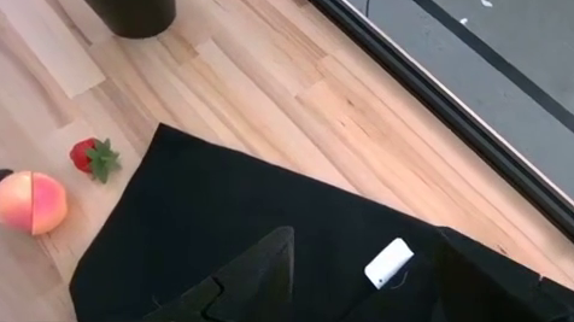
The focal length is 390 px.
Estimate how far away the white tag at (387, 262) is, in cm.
37.5
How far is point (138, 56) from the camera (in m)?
0.438
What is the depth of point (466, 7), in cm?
174.7
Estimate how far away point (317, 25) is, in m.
0.485
